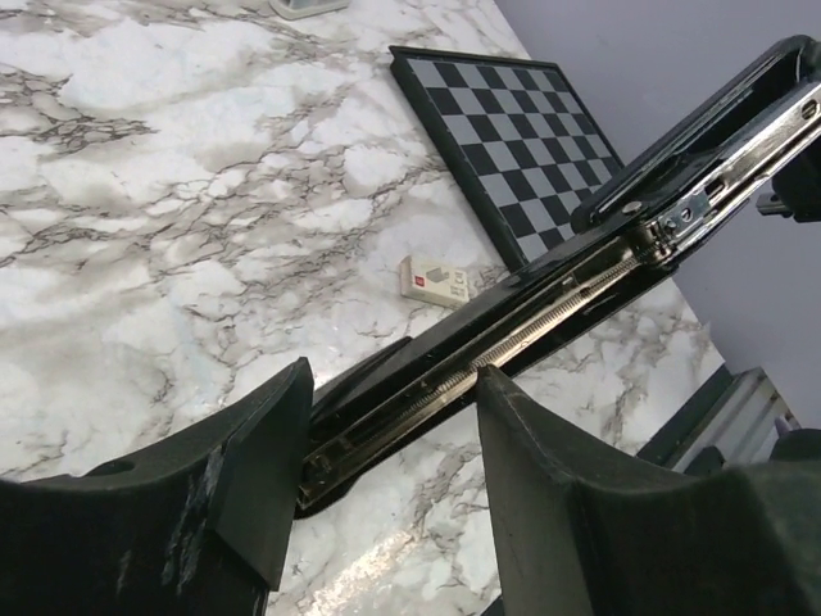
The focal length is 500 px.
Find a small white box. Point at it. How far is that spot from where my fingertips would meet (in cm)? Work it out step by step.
Where the fingertips would meet: at (392, 377), depth ≈ 14.9 cm
Small white box: at (429, 281), depth ≈ 39.0 cm
Ahead = object depth - fingertip depth = 39.0 - 14.9 = 24.1 cm
Right of the fingertips ≈ 1.8 cm
Down from the fingertips ≈ -4.4 cm
Straight-line distance = sqrt(ahead^2 + right^2 + down^2) = sqrt(24.1^2 + 1.8^2 + (-4.4)^2) = 24.6 cm
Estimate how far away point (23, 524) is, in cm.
4.5
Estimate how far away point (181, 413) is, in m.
0.270
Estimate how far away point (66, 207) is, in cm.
28.3
